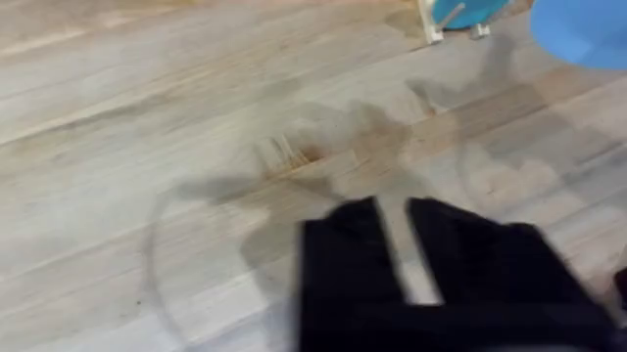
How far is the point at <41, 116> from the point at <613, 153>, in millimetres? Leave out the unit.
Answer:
730
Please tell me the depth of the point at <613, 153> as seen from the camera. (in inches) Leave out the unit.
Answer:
19.7
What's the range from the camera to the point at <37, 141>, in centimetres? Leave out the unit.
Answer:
38.9
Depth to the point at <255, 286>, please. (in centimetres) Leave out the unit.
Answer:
41.1
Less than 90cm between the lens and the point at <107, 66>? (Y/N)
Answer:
Y.
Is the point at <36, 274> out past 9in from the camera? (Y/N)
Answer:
Y.
